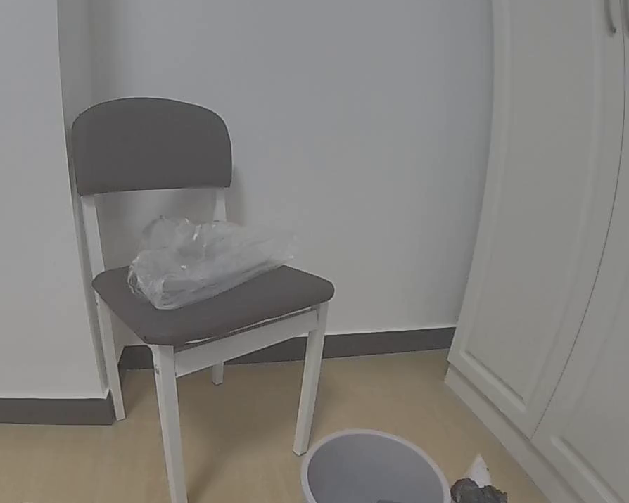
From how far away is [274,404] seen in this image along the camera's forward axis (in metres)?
0.987

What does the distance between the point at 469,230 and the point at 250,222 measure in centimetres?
79.0

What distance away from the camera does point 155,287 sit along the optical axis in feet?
1.609

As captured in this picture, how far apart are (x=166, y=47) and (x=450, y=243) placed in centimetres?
108.6

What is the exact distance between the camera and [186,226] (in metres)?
0.660

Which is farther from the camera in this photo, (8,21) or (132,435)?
(132,435)

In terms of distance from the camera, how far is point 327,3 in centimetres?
99.6

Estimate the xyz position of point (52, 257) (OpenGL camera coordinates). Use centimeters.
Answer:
(-55.5, 0.9, -65.4)

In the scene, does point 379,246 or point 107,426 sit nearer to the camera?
point 107,426

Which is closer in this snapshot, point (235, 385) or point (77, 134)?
point (77, 134)

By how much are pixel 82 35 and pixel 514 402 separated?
4.673ft

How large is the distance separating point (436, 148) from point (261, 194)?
0.594 metres

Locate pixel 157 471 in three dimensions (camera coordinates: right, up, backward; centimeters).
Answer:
(-33.7, -49.9, -67.3)

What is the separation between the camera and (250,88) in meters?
0.985

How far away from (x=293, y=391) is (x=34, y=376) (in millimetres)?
749

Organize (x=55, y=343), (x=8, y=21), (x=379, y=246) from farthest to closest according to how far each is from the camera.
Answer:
(x=379, y=246)
(x=55, y=343)
(x=8, y=21)

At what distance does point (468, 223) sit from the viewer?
133.4 cm

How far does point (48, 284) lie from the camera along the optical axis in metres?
0.662

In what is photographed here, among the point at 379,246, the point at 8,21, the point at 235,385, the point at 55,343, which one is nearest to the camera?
the point at 8,21

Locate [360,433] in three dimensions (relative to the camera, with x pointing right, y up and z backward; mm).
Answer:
(92, -303, -587)

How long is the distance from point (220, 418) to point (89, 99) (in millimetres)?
918

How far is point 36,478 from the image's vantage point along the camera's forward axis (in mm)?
551

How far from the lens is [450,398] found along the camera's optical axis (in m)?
1.123
